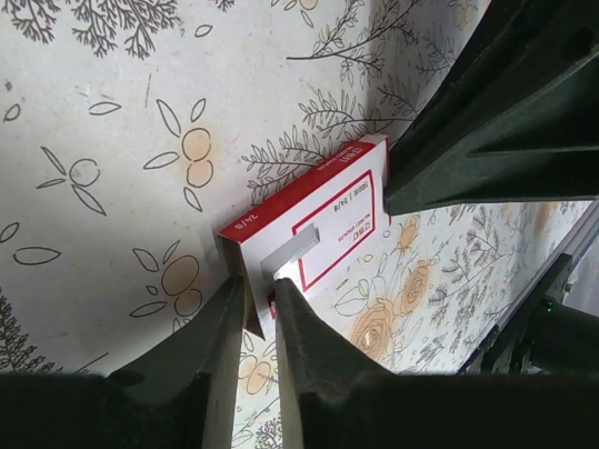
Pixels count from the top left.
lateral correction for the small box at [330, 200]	Right
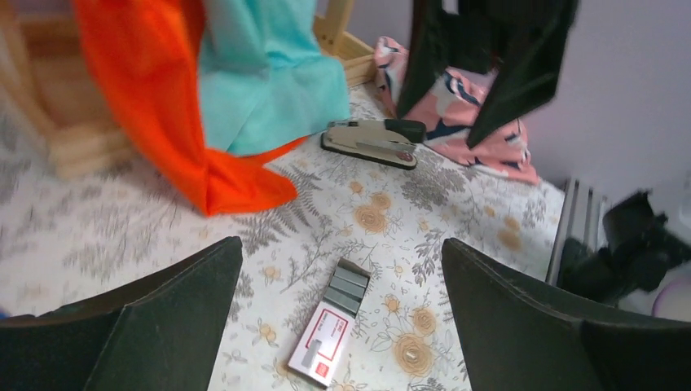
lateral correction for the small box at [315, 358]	Left
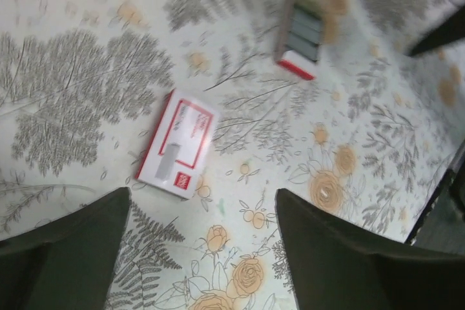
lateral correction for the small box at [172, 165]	Left
